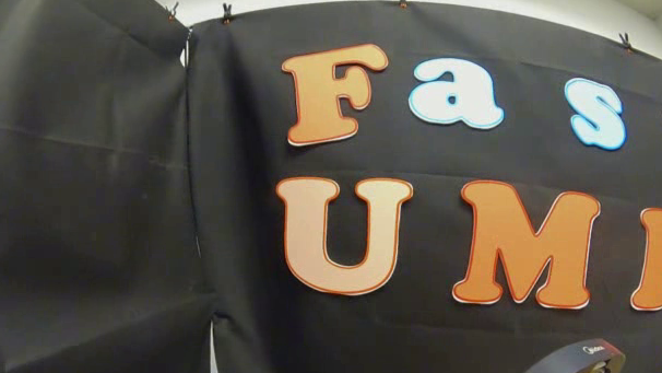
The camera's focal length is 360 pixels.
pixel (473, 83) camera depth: 81cm
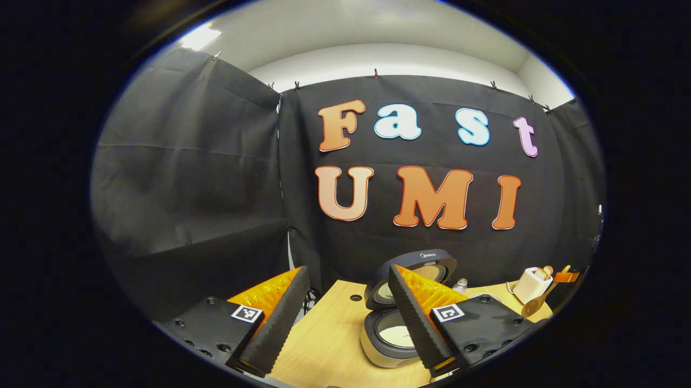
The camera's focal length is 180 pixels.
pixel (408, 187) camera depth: 75cm
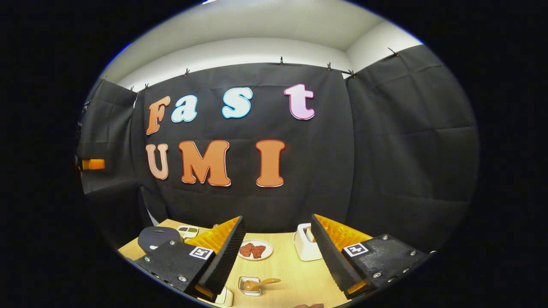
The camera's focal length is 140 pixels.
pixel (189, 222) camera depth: 78cm
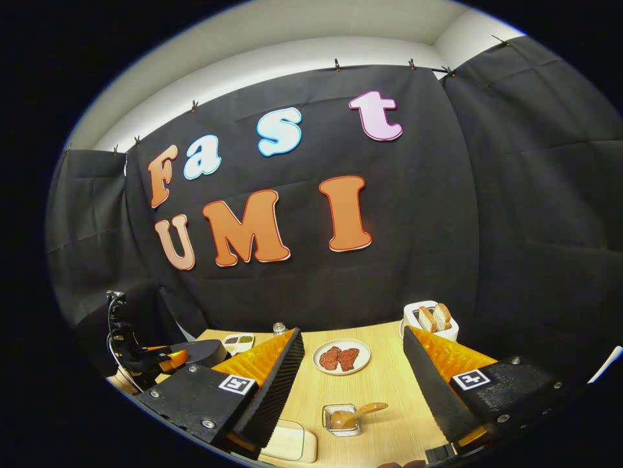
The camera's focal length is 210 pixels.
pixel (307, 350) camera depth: 67cm
